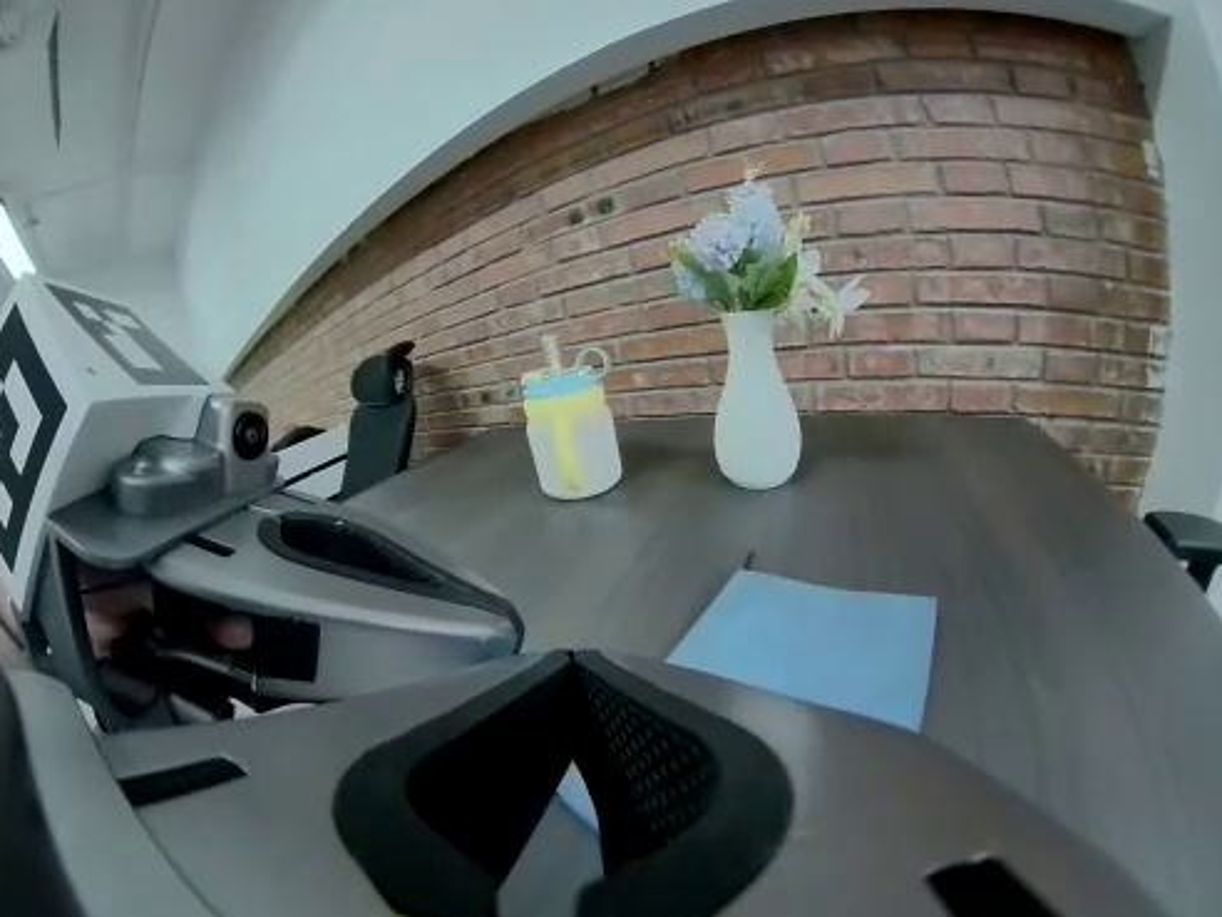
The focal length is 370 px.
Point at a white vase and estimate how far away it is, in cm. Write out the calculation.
Position in the image: (756, 418)
Edges: (721, 400), (791, 400)
Apparent size = 791 − 721 = 70 px
Actual size ≈ 7.9 cm
Depth = focal length × actual size / apparent size = 370 × 7.9 / 70 = 41.8 cm
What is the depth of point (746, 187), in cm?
27.5
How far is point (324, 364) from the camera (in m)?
1.48
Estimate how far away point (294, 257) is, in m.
1.08
